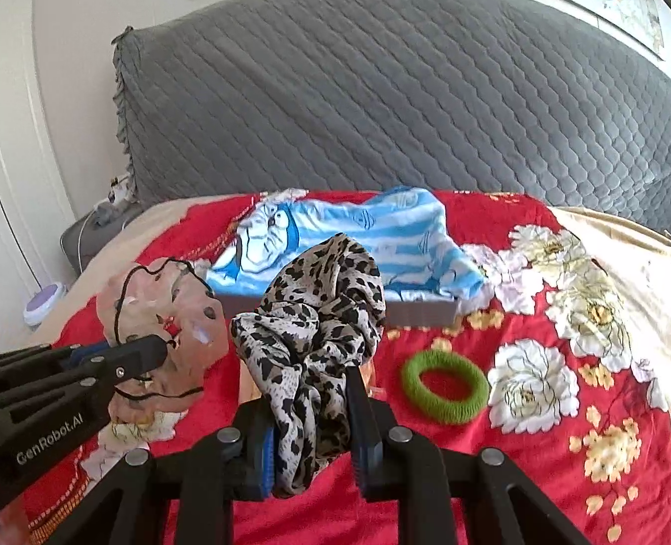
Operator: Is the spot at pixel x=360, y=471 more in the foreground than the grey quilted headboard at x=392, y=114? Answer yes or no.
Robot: Yes
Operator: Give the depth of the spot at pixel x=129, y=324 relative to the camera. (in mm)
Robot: About 138 mm
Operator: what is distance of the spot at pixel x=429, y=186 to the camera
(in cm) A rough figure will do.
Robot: About 68 cm
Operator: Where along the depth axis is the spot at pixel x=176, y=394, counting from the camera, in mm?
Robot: About 145 mm
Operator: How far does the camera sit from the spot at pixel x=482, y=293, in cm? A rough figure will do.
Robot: About 34 cm
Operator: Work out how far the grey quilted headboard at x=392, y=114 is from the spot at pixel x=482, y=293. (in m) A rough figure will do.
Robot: About 0.48 m
